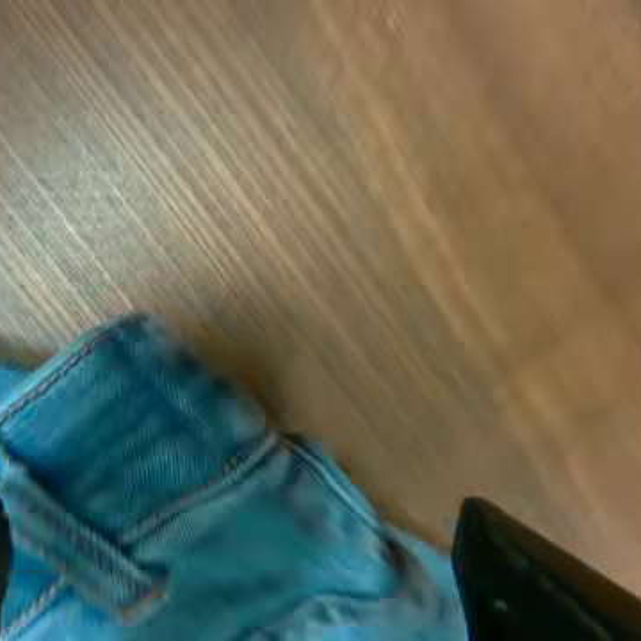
The side of the gripper that the waistband near (113,481) is on is the left.
